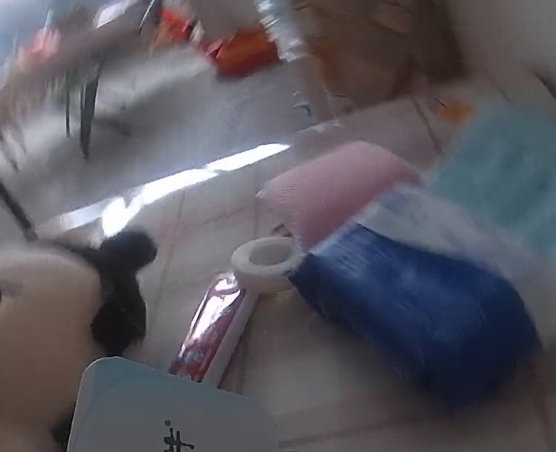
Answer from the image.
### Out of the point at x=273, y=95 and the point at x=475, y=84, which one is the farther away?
The point at x=273, y=95.

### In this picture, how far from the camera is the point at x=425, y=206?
25.4 centimetres.

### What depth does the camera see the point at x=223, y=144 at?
170.4 centimetres.

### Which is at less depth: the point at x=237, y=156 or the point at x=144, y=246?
The point at x=144, y=246.

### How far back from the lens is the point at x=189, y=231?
41.3 centimetres.

